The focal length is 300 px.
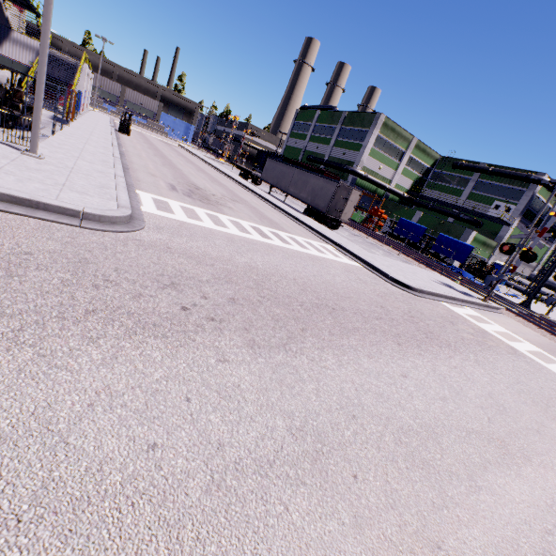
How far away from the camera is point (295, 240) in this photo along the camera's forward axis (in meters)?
14.8

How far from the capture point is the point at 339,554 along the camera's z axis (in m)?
2.52

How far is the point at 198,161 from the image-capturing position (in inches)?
1582

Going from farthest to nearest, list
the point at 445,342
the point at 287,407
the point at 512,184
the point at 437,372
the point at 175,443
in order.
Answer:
the point at 512,184, the point at 445,342, the point at 437,372, the point at 287,407, the point at 175,443

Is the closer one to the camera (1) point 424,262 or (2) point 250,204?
(2) point 250,204

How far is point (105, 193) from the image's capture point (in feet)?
29.1

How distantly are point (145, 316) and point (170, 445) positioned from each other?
2.24 meters

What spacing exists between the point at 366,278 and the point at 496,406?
737 cm

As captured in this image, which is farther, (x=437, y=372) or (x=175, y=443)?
(x=437, y=372)

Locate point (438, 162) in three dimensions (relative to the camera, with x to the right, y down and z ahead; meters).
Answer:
(27.48, -19.87, 51.52)

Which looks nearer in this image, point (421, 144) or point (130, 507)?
point (130, 507)

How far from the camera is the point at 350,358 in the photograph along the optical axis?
582cm

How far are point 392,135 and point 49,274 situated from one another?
5024 centimetres

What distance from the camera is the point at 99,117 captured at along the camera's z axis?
38566 millimetres

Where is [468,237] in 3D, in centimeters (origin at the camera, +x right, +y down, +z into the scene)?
(2408, -516, 3779)

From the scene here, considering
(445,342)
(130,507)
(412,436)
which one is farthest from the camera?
(445,342)

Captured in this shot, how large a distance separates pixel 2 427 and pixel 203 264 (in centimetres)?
519

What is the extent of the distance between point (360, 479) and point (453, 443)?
2.18 meters

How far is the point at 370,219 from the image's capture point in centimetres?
4096

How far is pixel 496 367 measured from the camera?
866cm

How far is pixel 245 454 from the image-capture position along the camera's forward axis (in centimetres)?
306

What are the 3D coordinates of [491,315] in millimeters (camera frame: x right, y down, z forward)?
(12154, 2109, 16881)

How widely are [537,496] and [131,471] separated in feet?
17.6
